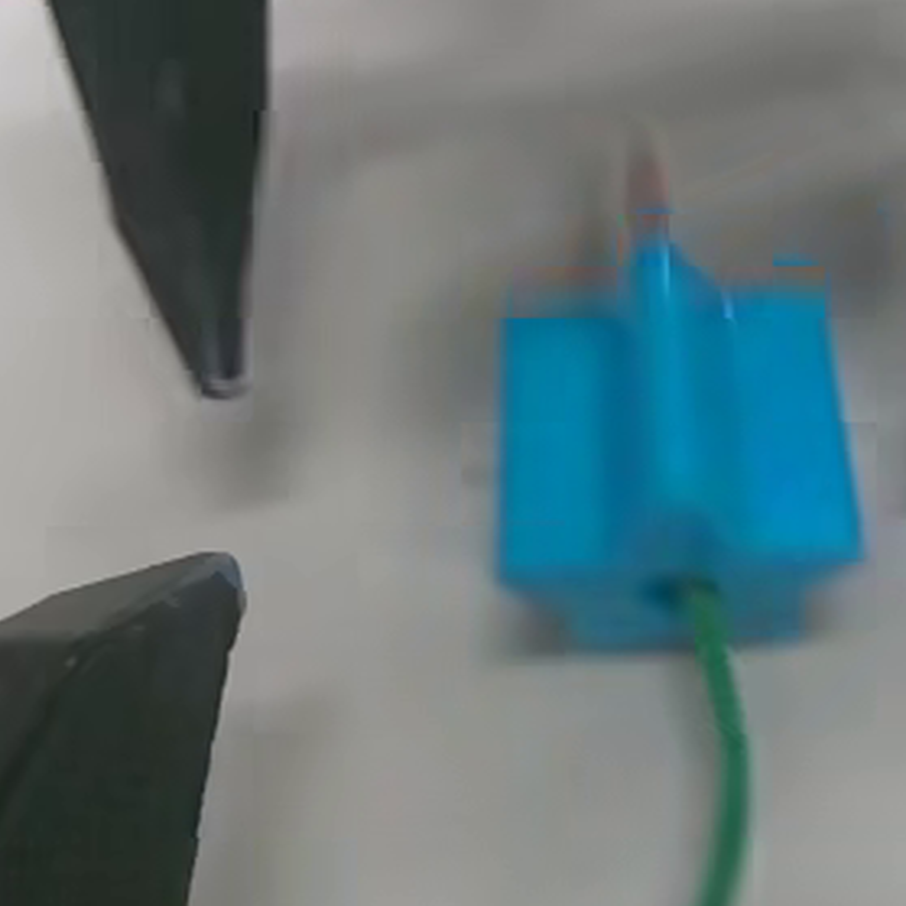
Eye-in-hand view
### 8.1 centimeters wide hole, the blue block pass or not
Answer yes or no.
Yes.

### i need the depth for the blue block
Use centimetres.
Approximately 11.5 centimeters.

